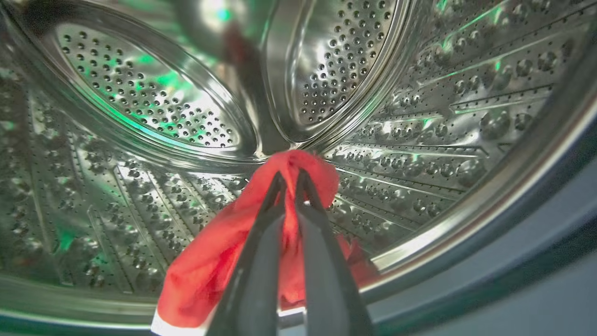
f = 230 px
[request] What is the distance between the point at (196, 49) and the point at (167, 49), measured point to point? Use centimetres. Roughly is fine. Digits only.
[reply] 4
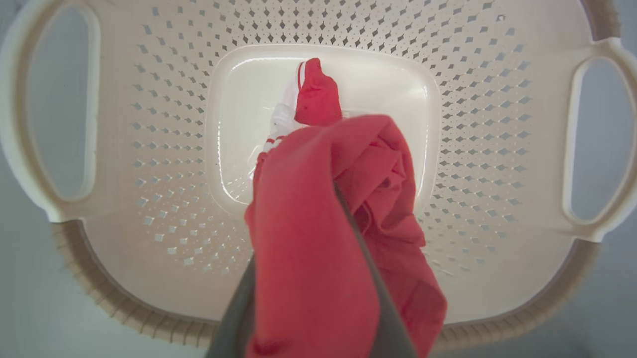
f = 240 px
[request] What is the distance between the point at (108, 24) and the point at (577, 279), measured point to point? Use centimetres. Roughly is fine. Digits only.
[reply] 31
